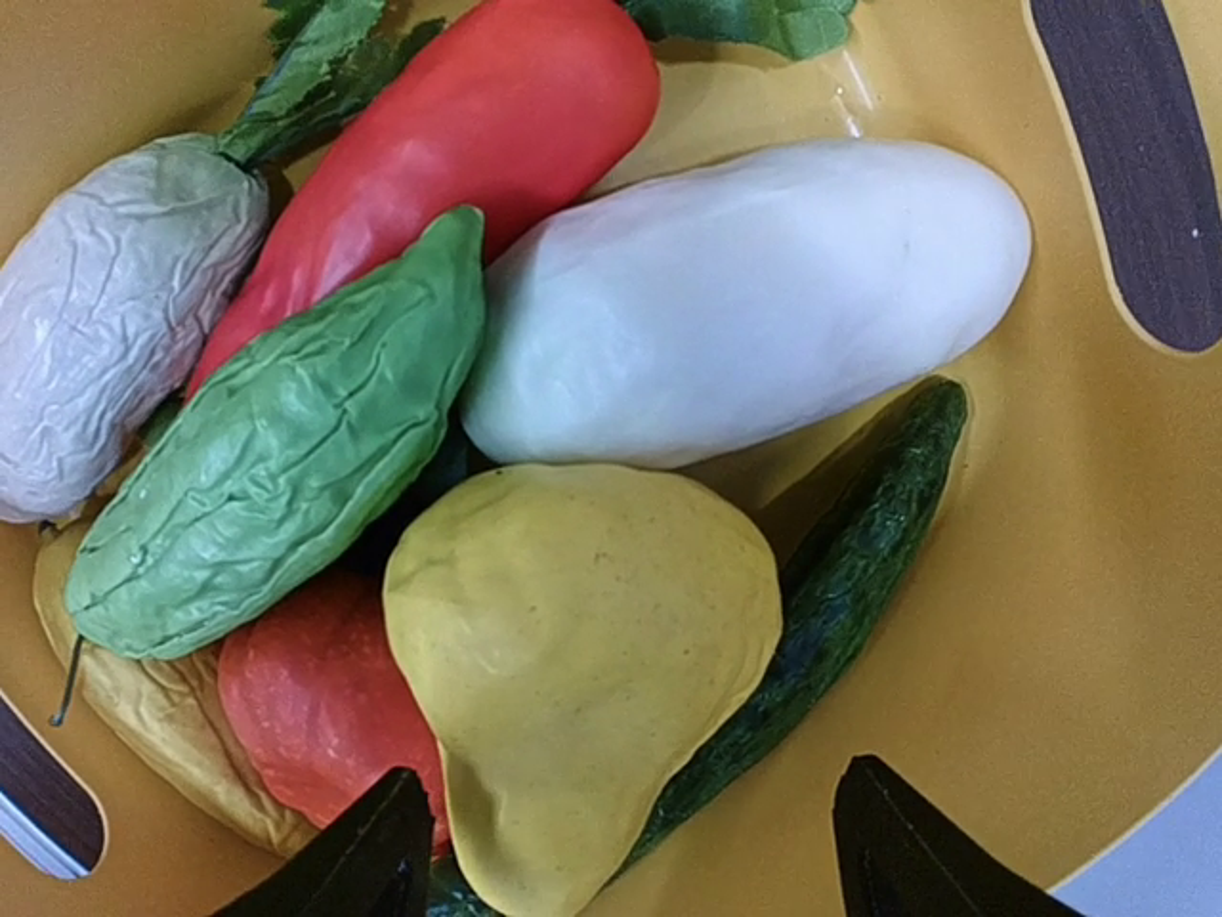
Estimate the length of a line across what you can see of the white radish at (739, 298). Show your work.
Actual span: about 5.0 cm
Edges: (702, 169), (778, 434)
Apparent span = sqrt((778 - 702)^2 + (434 - 169)^2) = 276 px
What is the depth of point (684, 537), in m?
0.100
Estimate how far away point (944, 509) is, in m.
0.171
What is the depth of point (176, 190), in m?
0.100
